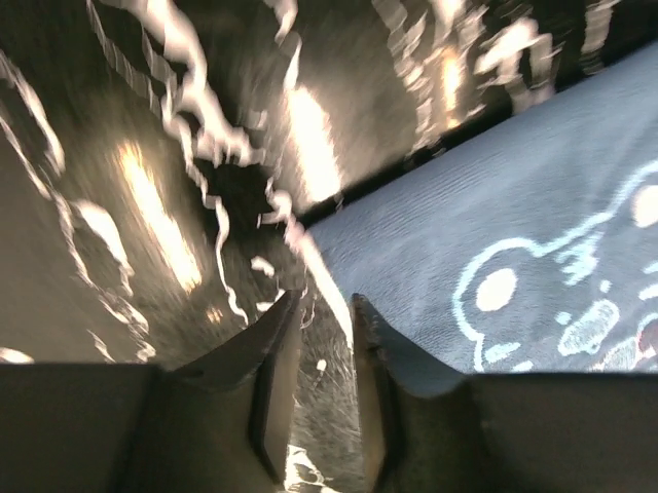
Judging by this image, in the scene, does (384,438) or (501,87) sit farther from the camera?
(501,87)

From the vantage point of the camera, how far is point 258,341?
0.092 m

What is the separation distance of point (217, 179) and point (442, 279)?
118 millimetres

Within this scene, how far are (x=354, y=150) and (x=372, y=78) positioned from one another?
1.13 inches

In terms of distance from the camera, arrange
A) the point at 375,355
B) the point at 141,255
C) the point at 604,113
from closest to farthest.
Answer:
the point at 375,355 < the point at 141,255 < the point at 604,113

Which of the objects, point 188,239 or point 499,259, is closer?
point 188,239

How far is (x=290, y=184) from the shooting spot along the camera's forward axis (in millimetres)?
166

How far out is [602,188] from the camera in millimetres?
203

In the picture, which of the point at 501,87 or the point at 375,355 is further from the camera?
the point at 501,87

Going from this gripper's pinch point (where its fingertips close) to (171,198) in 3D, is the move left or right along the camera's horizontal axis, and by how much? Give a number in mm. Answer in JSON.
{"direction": "left", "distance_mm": 60}

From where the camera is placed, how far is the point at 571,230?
0.679ft

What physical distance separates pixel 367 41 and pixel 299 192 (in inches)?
2.50

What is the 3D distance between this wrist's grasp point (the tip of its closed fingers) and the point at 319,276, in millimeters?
40

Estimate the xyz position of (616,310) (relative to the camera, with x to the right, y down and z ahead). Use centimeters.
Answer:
(17.6, 3.7, 24.4)

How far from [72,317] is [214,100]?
0.351ft

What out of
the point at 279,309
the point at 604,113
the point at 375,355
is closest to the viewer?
the point at 375,355

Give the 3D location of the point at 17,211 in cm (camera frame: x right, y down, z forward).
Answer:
(-11.2, -1.4, 14.3)

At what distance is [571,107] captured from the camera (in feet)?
0.605

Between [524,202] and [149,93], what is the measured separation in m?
0.172

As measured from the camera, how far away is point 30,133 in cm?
13.4

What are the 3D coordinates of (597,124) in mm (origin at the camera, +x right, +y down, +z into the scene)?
(128, -60, 190)

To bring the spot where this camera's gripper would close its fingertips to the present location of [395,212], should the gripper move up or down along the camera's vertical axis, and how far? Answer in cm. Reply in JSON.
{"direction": "up", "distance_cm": 3.7}

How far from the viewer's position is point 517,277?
0.215 m

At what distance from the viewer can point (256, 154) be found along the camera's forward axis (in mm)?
157

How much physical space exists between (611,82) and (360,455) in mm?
247

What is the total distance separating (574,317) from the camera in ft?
0.763

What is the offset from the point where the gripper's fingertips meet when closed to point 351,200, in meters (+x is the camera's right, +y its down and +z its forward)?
(0.011, -0.041, 0.027)
